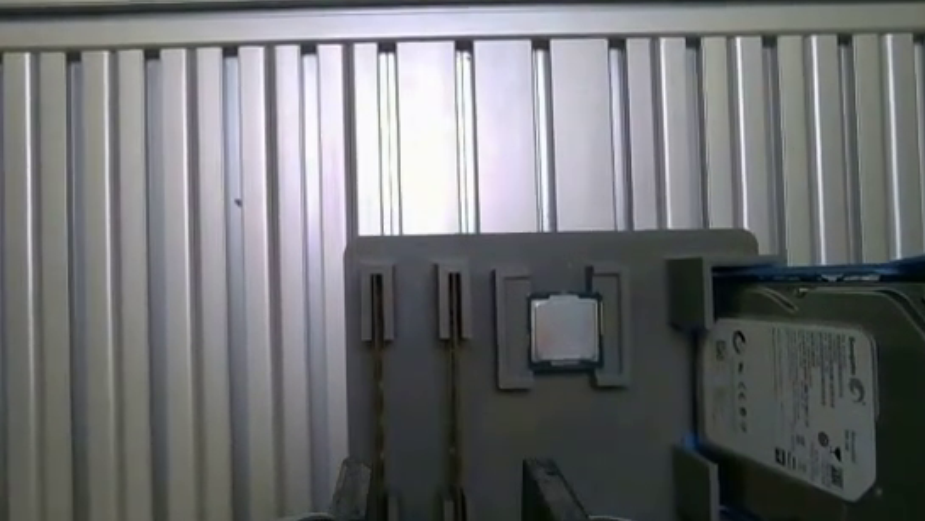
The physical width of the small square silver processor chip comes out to 0.034 m.
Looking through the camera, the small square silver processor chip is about 0.320 m away.
